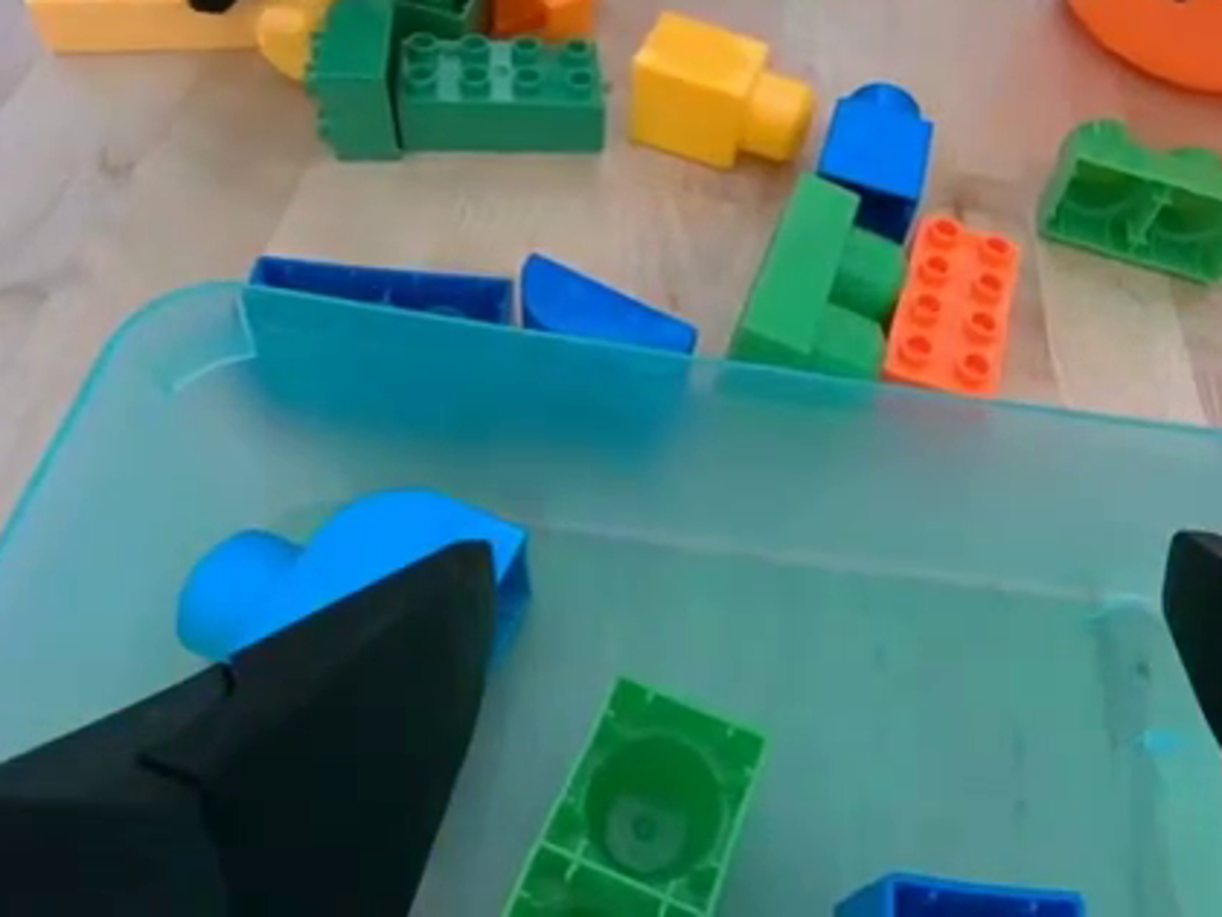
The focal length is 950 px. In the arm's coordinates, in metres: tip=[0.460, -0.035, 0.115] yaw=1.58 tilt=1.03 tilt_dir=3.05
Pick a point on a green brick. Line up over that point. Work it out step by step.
Green brick: at (644, 802)
Spot straight below the gripper: (723, 775)
Error right in the picture ~ -0.013 m
Error up in the picture ~ -0.002 m
Picture right, in the arm's axes = (cos(yaw), sin(yaw)) = (cos(1.58), sin(1.58)) = (-0.009, 1.000)
Picture up, in the arm's axes = (-sin(yaw), cos(yaw)) = (-1.000, -0.009)
Move = error right * picture right + error up * picture up = -0.013 * (-0.009, 1.000) + (-0.002) * (-1.000, -0.009) = (0.002, -0.013) m
New position = tip + move = (0.460, -0.035) + (0.002, -0.013) = (0.462, -0.048) m
Distance to move = sqrt(0.002**2 + (-0.013)**2) = 0.013 m
Already lined up (within 0.02 m)? 0.013 < 0.02, so yes
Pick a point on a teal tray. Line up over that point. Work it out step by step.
Teal tray: at (1022, 499)
Spot straight below the gripper: (723, 775)
Error right in the picture ~ 0.071 m
Error up in the picture ~ 0.066 m
Picture right, in the arm's axes = (cos(yaw), sin(yaw)) = (cos(1.58), sin(1.58)) = (-0.009, 1.000)
Picture up, in the arm's axes = (-sin(yaw), cos(yaw)) = (-1.000, -0.009)
Move = error right * picture right + error up * picture up = 0.071 * (-0.009, 1.000) + 0.066 * (-1.000, -0.009) = (-0.067, 0.070) m
New position = tip + move = (0.460, -0.035) + (-0.067, 0.070) = (0.393, 0.035) m
Distance to move = sqrt((-0.067)**2 + 0.070**2) = 0.097 m
Already lined up (within 0.02 m)? 0.097 >= 0.02, so no
